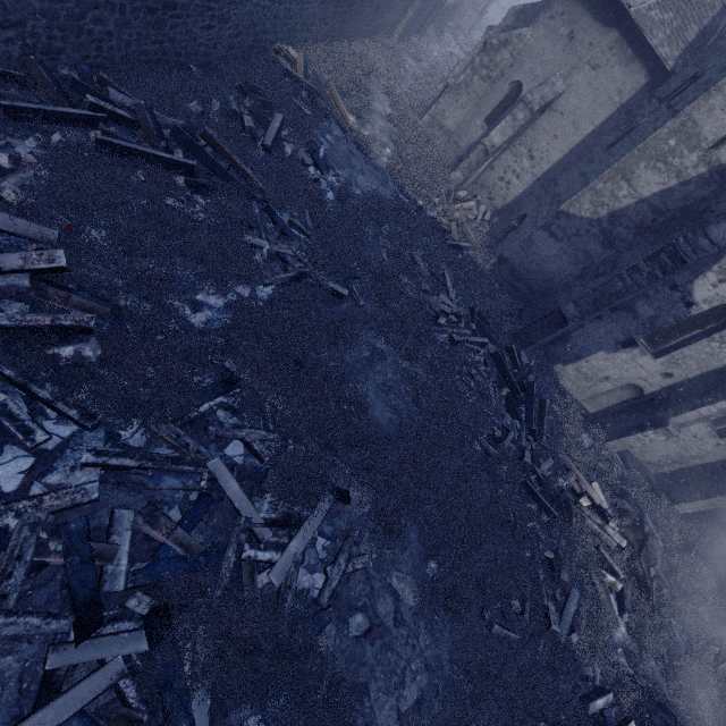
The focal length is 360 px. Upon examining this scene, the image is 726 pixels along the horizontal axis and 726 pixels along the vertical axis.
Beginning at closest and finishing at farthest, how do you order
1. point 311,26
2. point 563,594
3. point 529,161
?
point 563,594
point 311,26
point 529,161

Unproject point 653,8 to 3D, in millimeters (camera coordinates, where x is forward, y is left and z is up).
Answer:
(11281, -9043, 11017)

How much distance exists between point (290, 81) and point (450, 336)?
9283 mm

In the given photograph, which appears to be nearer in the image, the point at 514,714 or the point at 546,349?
the point at 514,714

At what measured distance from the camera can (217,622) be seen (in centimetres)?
413

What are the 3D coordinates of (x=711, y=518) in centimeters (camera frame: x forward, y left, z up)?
(1560, -1499, -670)

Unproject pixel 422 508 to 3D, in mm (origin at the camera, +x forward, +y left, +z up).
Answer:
(6664, -1093, -2676)

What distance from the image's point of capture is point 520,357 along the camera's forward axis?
37.0ft

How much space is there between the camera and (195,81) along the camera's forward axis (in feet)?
27.2

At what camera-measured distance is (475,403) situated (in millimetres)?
8906

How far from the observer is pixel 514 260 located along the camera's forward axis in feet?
44.0

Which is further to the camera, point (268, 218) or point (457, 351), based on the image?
point (457, 351)

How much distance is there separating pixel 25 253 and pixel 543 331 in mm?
11718

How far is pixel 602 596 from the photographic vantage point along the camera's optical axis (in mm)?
9000

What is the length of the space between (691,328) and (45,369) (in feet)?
50.6

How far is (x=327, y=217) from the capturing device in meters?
9.25

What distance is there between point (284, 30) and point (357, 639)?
51.1ft

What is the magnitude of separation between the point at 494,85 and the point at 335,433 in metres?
16.8

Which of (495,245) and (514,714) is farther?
(495,245)

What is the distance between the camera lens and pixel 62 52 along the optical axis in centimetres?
602

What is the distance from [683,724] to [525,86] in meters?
19.7

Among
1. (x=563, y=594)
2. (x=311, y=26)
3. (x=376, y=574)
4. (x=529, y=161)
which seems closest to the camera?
(x=376, y=574)

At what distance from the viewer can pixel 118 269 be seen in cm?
546
